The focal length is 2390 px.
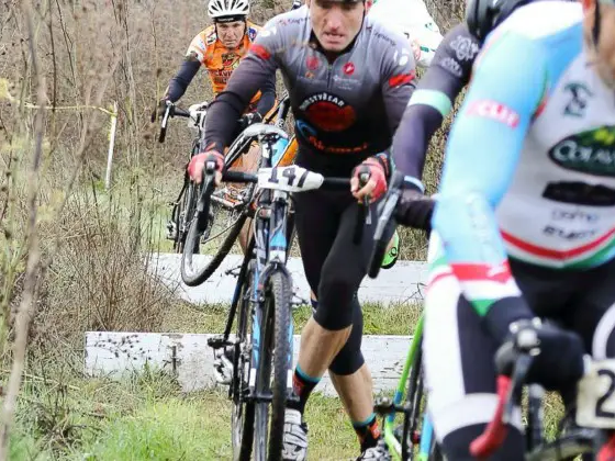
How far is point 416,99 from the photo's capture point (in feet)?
27.6

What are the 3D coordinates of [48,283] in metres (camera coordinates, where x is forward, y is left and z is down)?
(14.25, 1.54, 0.32)

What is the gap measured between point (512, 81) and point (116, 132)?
11.1 metres

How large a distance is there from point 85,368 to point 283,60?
322 cm

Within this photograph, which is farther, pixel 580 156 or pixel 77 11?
pixel 77 11

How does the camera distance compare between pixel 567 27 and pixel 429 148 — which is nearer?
pixel 567 27

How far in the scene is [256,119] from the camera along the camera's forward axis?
16478 millimetres

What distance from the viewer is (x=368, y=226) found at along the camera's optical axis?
33.6ft

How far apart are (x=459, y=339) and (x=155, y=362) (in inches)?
318

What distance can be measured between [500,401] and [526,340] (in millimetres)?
122

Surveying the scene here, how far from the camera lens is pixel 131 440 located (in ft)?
35.8

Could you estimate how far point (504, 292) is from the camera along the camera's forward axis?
16.2ft

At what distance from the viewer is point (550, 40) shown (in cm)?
540

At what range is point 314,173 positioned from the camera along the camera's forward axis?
950 centimetres

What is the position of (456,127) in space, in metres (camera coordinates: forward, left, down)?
(5.43, -0.34, -0.23)

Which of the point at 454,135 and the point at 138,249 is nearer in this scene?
the point at 454,135

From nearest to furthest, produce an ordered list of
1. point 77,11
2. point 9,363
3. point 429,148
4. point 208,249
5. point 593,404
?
point 593,404 → point 77,11 → point 9,363 → point 429,148 → point 208,249

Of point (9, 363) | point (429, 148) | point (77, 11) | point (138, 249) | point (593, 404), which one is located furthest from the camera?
point (429, 148)

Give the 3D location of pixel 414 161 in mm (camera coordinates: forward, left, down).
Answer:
(7874, -352, -226)

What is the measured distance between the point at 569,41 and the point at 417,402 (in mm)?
3254

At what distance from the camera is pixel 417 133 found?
806 cm

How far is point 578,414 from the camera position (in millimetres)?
4860

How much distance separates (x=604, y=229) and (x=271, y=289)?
4065 mm
